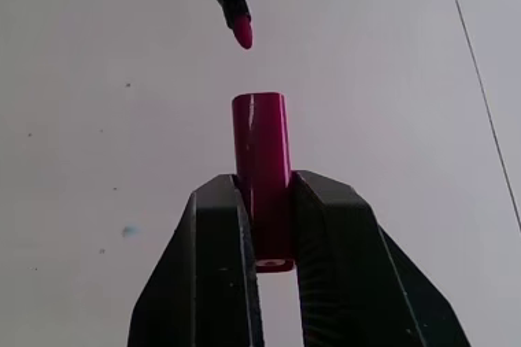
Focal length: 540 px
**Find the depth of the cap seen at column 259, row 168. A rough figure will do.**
I'd estimate 4 inches.

